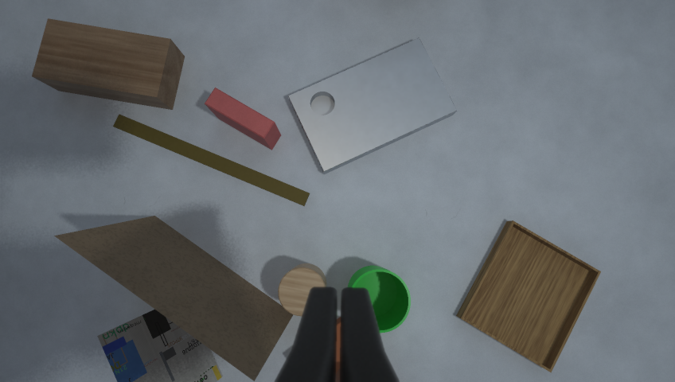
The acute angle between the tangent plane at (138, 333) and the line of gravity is 29°.
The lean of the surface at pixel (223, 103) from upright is 90°.
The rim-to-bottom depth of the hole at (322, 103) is 0.9 cm.
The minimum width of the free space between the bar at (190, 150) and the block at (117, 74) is 1.1 cm.
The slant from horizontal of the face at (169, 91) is 90°.
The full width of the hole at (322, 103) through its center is 2.0 cm.
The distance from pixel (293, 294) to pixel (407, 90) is 17.9 cm.
